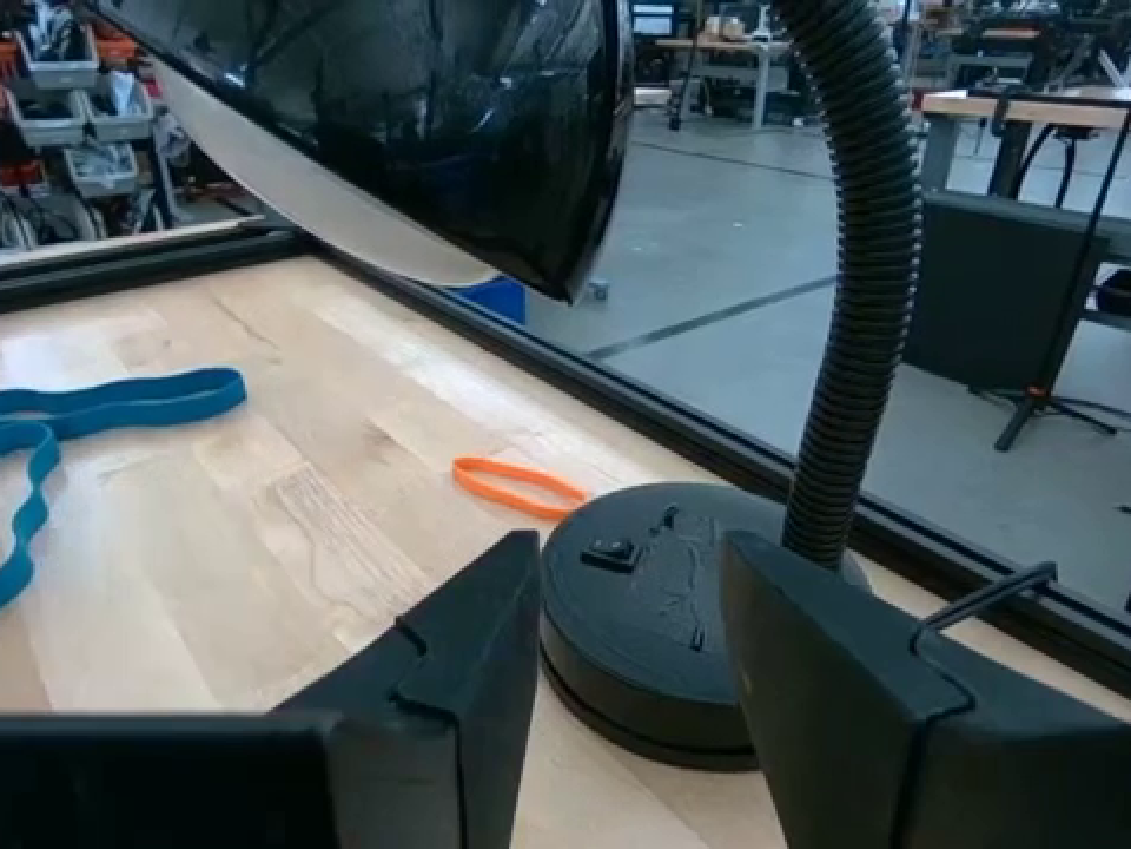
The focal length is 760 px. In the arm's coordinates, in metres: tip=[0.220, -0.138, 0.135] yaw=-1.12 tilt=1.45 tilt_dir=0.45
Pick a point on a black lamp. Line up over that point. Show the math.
Black lamp: pixel (415, 119)
Where the gripper would land: below the picture
Offset right in the picture ~ -0.038 m
Offset up in the picture ~ 0.074 m
Picture right, in the arm's axes = (cos(yaw), sin(yaw)) = (cos(-1.12), sin(-1.12)) = (0.436, -0.900)
Picture up, in the arm's axes = (-sin(yaw), cos(yaw)) = (0.900, 0.436)
Move = offset right * picture right + offset up * picture up = -0.038 * (0.436, -0.900) + 0.074 * (0.900, 0.436) = (0.050, 0.066) m
New position = tip + move = (0.220, -0.138) + (0.050, 0.066) = (0.270, -0.072) m
Length of the move = sqrt(0.050**2 + 0.066**2) = 0.083 m
Already lined up (within 0.02 m)? 0.083 >= 0.02, so no
